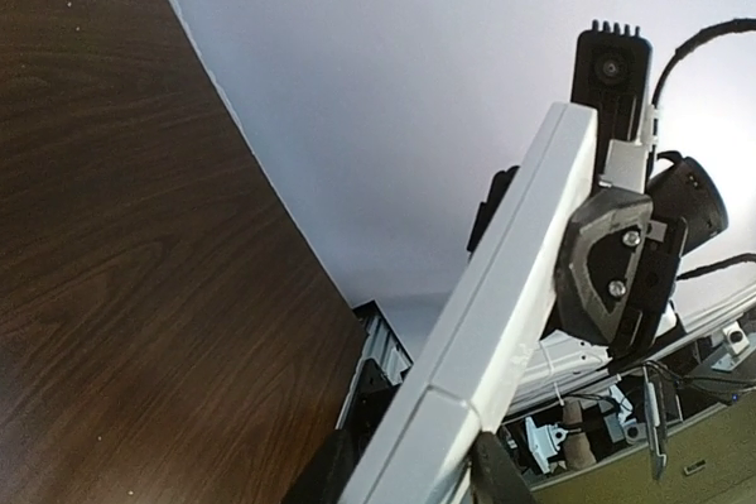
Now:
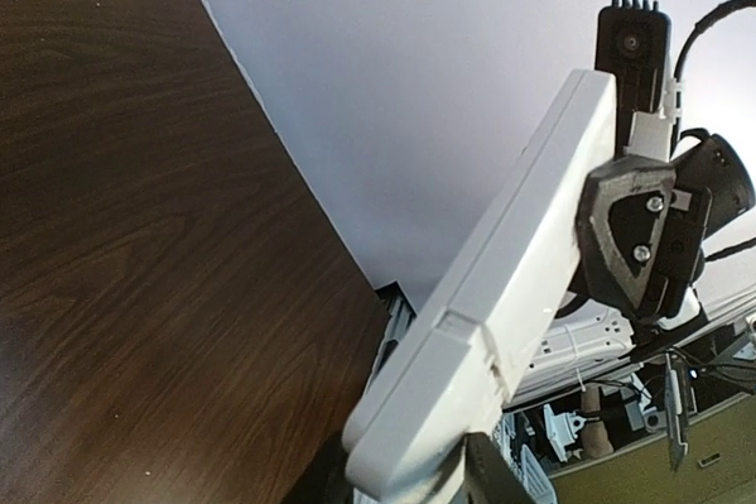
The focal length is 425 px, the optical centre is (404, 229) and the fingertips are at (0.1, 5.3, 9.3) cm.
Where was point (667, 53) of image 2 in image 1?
[646, 80]
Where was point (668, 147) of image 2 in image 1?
[643, 175]
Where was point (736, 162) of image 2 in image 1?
[709, 187]
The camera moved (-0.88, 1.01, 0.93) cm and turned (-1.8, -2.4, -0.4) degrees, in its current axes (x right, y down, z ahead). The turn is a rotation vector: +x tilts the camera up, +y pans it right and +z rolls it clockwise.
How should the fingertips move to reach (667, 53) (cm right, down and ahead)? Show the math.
Match in image 1: (646, 80)
Lens distortion: too large to triangulate
Depth by eye ≈ 15.5 cm
Right of the camera ≈ 11.8 cm
Down from the camera ≈ -7.9 cm
Offset = (right, down, depth) - fingertips = (11.8, -7.9, 15.5) - (0.1, 5.3, 9.3) = (11.7, -13.2, 6.2) cm
Would closing now pinch that exact spot? no
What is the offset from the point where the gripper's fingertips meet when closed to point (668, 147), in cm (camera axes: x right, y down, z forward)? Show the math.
Match in image 1: (643, 175)
Lens distortion: too large to triangulate
Depth by eye ≈ 18.0 cm
Right of the camera ≈ 13.0 cm
Down from the camera ≈ -4.1 cm
Offset = (right, down, depth) - fingertips = (13.0, -4.1, 18.0) - (0.1, 5.3, 9.3) = (12.9, -9.4, 8.7) cm
Would closing now pinch that exact spot? no
